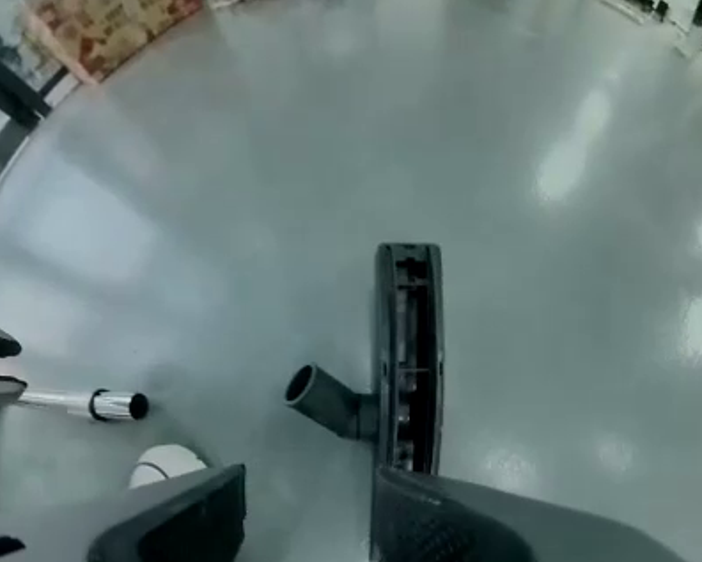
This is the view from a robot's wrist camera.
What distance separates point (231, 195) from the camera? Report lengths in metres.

0.332 metres from the camera.

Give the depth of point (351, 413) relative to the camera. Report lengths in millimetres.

187 millimetres.

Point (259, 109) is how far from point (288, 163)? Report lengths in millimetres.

approx 158 millimetres

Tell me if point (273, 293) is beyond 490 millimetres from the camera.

No

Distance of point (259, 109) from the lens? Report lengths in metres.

Around 0.402 metres.

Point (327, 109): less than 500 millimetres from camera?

Yes

